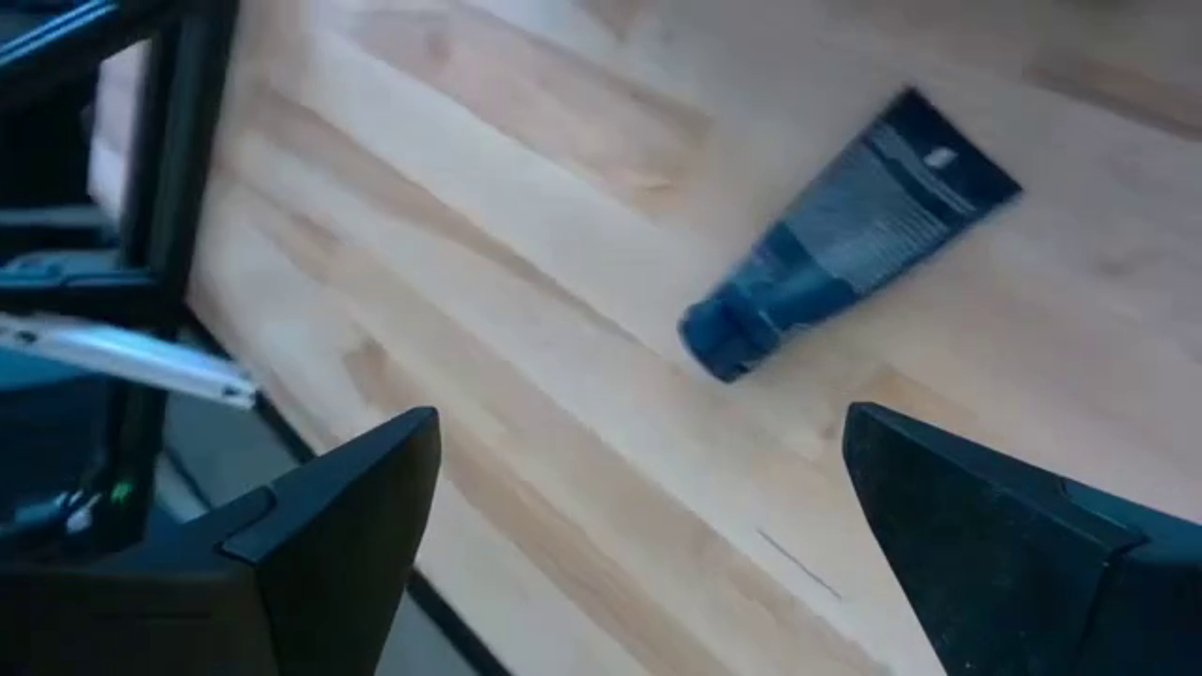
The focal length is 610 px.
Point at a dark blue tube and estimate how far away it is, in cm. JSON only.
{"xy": [847, 237], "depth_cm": 18.8}
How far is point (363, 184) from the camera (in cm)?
33.3
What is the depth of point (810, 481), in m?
0.216
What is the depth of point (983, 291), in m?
0.182
